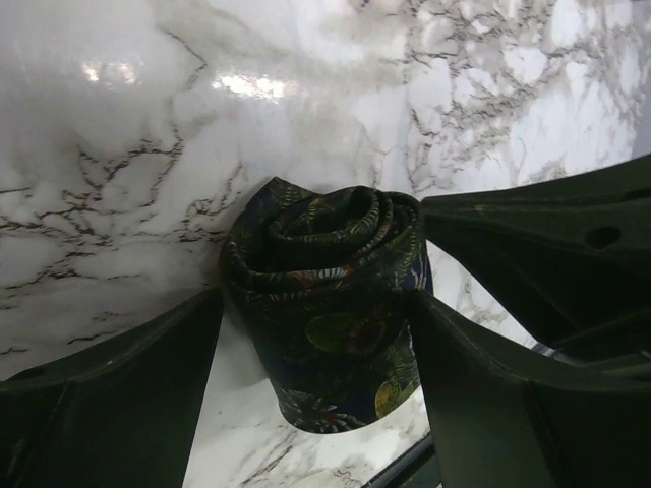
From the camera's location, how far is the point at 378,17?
177 millimetres

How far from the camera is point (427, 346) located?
12.2cm

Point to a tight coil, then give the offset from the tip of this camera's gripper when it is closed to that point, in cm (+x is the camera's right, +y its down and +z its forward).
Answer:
(327,275), offset (0.6, -1.1, -2.4)

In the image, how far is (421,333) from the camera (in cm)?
13.0

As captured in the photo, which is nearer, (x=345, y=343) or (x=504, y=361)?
(x=504, y=361)

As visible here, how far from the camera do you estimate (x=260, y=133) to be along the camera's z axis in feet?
0.493

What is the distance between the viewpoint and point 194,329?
0.405ft

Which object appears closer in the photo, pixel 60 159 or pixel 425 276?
pixel 60 159

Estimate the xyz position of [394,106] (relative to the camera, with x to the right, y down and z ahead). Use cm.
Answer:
(3.3, -7.1, 19.9)

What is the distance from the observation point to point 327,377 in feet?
0.457

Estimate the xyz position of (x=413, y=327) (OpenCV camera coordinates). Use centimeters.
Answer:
(3.0, 2.8, 14.0)

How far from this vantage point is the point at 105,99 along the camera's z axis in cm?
11.2

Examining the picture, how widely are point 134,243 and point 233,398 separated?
0.273 ft

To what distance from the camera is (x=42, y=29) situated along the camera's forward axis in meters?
0.099

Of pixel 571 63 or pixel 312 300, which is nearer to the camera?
pixel 312 300

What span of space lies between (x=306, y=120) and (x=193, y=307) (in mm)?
88

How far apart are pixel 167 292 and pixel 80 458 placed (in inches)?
2.99

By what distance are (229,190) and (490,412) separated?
0.366ft
